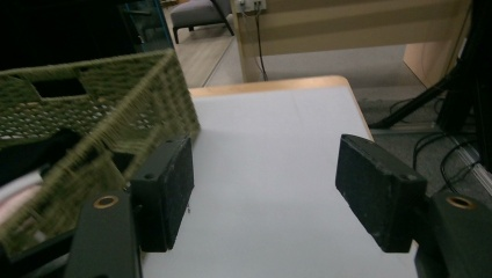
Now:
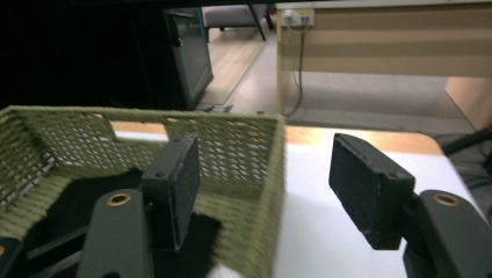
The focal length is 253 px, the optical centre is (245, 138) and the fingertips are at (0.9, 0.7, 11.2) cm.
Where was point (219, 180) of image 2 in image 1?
[144, 128]
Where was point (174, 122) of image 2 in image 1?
[86, 72]
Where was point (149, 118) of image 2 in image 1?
[63, 73]
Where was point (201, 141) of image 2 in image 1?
[115, 90]
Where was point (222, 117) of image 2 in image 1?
[124, 60]
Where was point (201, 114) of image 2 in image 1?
[106, 60]
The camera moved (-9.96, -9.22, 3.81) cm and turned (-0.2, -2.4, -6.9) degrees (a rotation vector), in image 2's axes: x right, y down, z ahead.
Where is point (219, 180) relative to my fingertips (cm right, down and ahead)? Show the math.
In image 1: (144, 128)
Lens distortion: small
Without the rotation = (144, 128) rotated by (0.2, 2.4, 6.9) degrees = (158, 116)
Parallax in y = 116 - 180 = -64 px
Pixels from centre = 116 - 138 = -22 px
Depth = (focal length * move down - pixels from centre * move ahead) / parallax = (253 * (-9.22) - (-22) * 3.81) / (-64) = (-2332.66 - (-83.82)) / (-64) = -2248.84 / (-64) = 35.1 cm
Right of the camera = (x - centre x) * depth / focal length = (219 - 245) * 35.1 / 253 = -3.6 cm
Down from the camera = (y - centre y) * depth / focal length = (180 - 138) * 35.1 / 253 = 5.8 cm
Offset = (right, down, depth) - fingertips = (-3.6, 5.8, 35.1) - (0.9, 0.7, 11.2) = (-4.5, 5.1, 23.9) cm
Would the fingertips close on that exact spot? no
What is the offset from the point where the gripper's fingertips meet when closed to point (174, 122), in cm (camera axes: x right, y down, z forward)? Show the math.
In image 1: (86, 72)
Lens distortion: small
Without the rotation = (86, 72) rotated by (0.2, 2.4, 6.9) degrees = (109, 55)
Parallax in y = 55 - 122 = -67 px
Pixels from centre = 55 - 138 = -83 px
Depth = (focal length * move down - pixels from centre * move ahead) / parallax = (253 * (-9.22) - (-83) * 3.81) / (-67) = (-2332.66 - (-316.23)) / (-67) = -2016.43 / (-67) = 30.1 cm
Right of the camera = (x - centre x) * depth / focal length = (174 - 245) * 30.1 / 253 = -8.4 cm
Down from the camera = (y - centre y) * depth / focal length = (122 - 138) * 30.1 / 253 = -1.9 cm
Offset = (right, down, depth) - fingertips = (-8.4, -1.9, 30.1) - (0.9, 0.7, 11.2) = (-9.3, -2.6, 18.9) cm
Would the fingertips close on that exact spot? no
